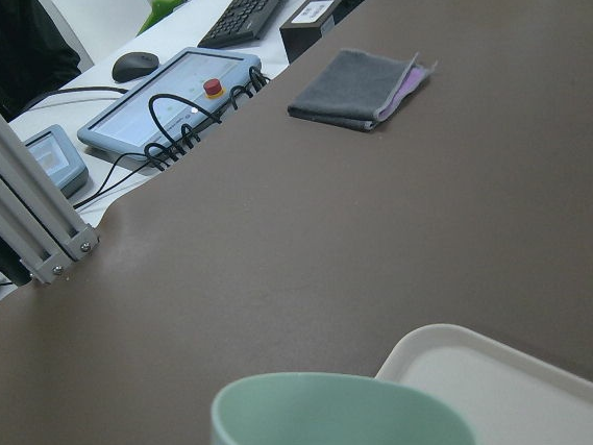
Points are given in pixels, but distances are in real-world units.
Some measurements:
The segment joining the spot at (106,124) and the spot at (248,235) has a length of 52.9 cm.
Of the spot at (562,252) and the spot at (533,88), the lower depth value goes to the spot at (562,252).
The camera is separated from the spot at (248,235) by 44.5 cm.
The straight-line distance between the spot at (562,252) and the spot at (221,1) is 111.3 cm.
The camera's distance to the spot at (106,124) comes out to 85.0 cm.
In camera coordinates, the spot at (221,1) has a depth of 122.4 cm.
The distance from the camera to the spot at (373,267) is 38.2 cm.
